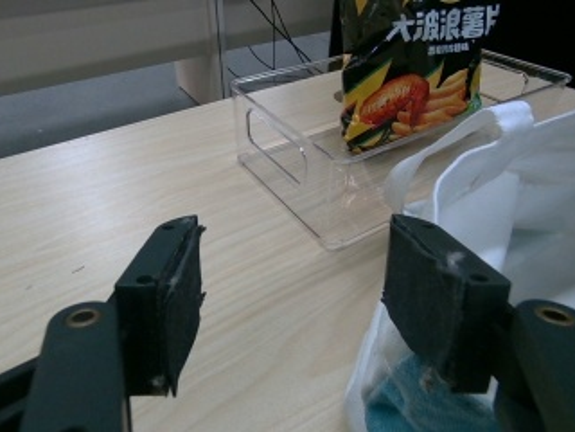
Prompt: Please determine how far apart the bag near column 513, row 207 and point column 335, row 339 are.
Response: 12.6 centimetres

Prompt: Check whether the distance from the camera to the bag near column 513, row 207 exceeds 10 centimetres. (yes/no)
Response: Yes

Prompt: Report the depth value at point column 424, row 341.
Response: 8.6 centimetres

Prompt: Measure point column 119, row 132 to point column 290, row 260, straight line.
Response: 26.7 centimetres

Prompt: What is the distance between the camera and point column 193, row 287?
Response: 8.8 centimetres

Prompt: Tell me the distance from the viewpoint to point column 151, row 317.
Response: 7.0 centimetres

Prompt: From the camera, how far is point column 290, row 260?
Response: 28.6 centimetres

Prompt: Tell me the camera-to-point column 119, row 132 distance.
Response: 42.5 centimetres

